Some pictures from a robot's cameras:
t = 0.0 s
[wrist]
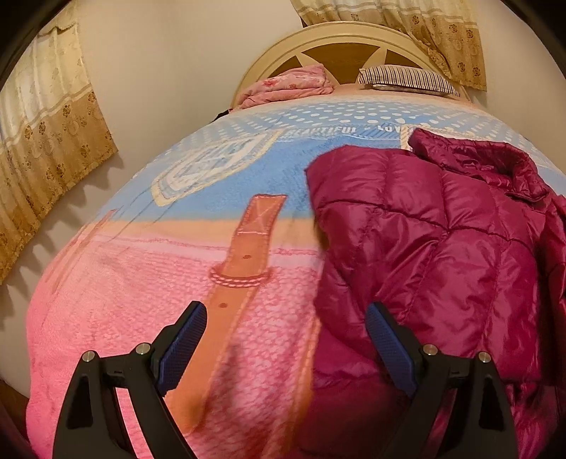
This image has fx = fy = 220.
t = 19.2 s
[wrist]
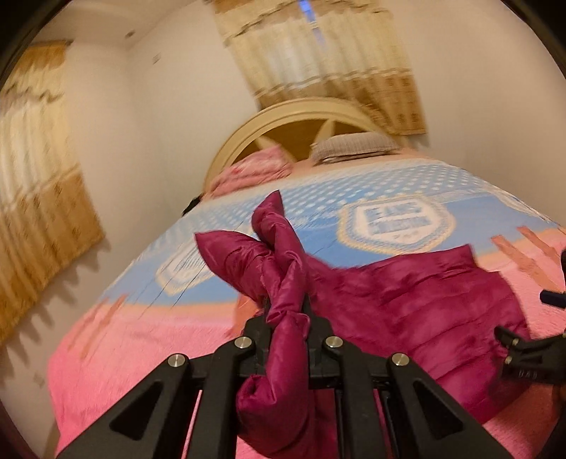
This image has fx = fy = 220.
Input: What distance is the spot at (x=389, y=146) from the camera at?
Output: around 128.2 cm
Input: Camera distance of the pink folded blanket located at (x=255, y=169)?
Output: around 138.2 cm
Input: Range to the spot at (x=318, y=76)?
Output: around 136.3 cm
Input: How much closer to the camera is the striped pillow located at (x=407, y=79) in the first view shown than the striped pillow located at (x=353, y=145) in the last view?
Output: 49.3 cm
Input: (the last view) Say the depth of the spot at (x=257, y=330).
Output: around 8.7 cm
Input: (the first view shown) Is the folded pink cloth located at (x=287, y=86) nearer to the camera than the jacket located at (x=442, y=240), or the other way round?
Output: the jacket
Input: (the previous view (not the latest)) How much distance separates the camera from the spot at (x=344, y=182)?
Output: around 14.8 cm
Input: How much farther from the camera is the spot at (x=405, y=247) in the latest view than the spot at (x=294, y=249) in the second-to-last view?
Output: 20.6 cm
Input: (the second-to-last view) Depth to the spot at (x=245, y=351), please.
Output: around 14.2 cm
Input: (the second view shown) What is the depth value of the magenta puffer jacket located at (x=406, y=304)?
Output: around 24.2 cm
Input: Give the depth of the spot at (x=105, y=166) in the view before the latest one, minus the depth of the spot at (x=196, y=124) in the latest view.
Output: -63.6 cm
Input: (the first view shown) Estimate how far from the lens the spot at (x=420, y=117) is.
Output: around 46.0 cm
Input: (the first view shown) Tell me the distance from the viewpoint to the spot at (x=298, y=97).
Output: around 100.2 cm
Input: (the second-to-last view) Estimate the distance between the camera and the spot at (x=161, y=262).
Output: around 23.5 cm
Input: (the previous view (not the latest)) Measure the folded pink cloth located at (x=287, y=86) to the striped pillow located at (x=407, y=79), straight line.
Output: around 71.3 cm
